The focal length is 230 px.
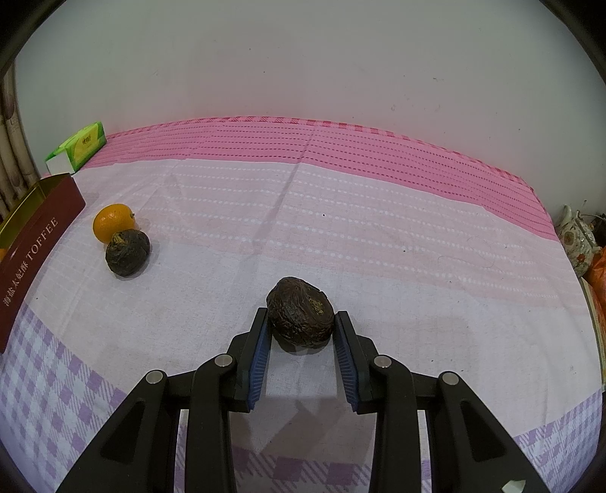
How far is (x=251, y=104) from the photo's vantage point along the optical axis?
33.0 centimetres

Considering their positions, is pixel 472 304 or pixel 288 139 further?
pixel 288 139

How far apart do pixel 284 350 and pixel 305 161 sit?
0.662 ft

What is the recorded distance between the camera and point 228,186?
212 millimetres

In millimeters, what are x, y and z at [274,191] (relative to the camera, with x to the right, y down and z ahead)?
(-25, -61, 207)

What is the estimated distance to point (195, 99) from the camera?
1.065 ft

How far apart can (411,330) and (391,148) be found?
264mm

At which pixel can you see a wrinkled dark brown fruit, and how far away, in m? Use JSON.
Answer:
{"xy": [300, 311], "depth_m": 0.106}

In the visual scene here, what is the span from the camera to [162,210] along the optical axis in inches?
7.42

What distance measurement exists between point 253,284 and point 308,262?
0.040 m

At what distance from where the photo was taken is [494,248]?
179 millimetres

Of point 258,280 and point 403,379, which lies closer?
point 403,379

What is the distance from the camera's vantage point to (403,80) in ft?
0.846

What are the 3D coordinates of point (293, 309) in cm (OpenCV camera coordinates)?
(-0.4, 2.4, 10.7)

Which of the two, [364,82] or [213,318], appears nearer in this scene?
[213,318]

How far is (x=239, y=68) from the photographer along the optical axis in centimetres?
28.1

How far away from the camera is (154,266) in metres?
0.148

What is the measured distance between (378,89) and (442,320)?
340mm
